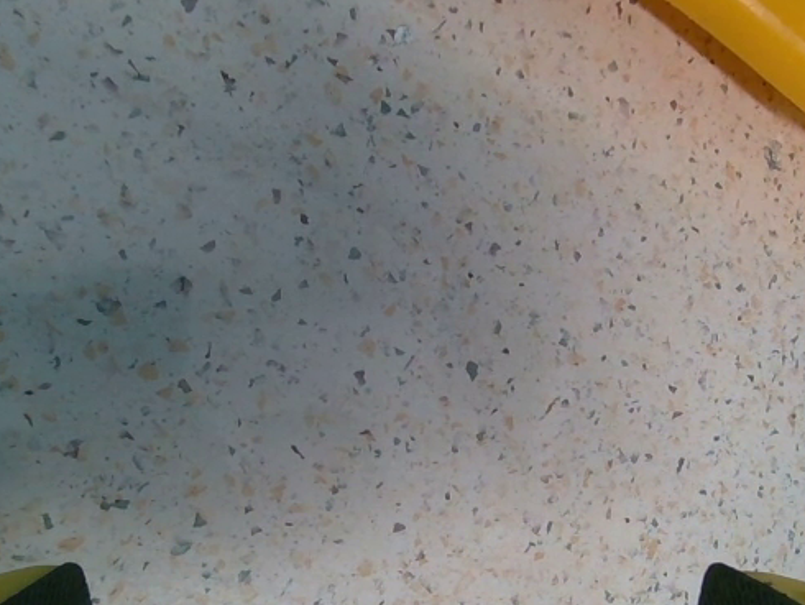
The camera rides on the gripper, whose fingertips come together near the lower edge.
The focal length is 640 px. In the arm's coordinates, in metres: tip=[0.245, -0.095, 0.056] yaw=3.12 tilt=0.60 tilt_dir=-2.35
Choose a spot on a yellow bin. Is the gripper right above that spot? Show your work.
Yellow bin: pixel (797, 32)
Going straight down, the gripper lands at: (302, 518)
Offset right in the picture ≈ 0.101 m
Offset up in the picture ≈ 0.103 m
Picture right, in the arm's axes = (cos(yaw), sin(yaw)) = (cos(3.12), sin(3.12)) = (-1.000, 0.022)
Picture up, in the arm's axes = (-sin(yaw), cos(yaw)) = (-0.022, -1.000)
Move = offset right * picture right + offset up * picture up = 0.101 * (-1.000, 0.022) + 0.103 * (-0.022, -1.000) = (-0.103, -0.101) m
Target = tip + move = (0.245, -0.095) + (-0.103, -0.101) = (0.142, -0.196) m
Length of the move = sqrt((-0.103)^2 + (-0.101)^2) = 0.144 m
Lined up (within 0.02 m)? 0.144 >= 0.02, so no
